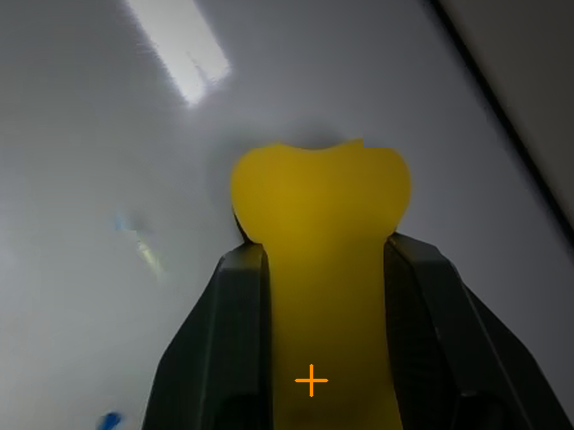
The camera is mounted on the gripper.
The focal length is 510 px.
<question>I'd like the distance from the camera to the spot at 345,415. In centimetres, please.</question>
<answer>8.8</answer>
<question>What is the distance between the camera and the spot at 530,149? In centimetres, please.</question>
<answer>11.8</answer>
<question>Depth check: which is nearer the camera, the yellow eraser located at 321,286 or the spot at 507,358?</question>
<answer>spot at 507,358</answer>
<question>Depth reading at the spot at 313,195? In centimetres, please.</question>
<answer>9.4</answer>
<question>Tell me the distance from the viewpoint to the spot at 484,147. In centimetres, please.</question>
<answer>11.6</answer>
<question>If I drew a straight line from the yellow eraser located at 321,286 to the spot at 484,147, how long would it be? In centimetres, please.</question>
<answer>5.4</answer>
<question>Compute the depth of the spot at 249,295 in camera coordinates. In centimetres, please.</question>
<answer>7.3</answer>
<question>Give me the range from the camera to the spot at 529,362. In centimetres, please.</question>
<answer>6.6</answer>
